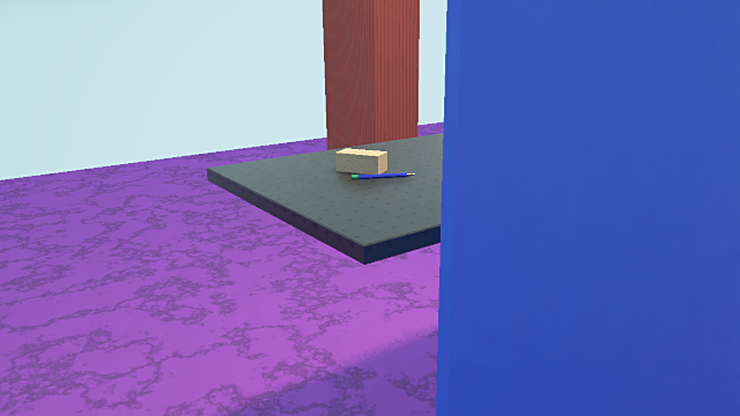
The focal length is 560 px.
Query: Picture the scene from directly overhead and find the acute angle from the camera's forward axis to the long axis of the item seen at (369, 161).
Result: approx. 64°
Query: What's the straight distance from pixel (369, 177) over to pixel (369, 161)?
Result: approx. 1.7 in
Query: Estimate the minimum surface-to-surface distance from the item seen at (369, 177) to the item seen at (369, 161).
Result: approx. 0.7 in
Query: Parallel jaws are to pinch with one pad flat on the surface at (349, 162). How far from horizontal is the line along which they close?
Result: approx. 0°
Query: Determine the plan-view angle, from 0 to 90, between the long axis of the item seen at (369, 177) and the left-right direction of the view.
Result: approx. 9°
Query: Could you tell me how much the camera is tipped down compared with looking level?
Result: approx. 17°
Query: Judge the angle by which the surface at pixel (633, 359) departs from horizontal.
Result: approx. 90°
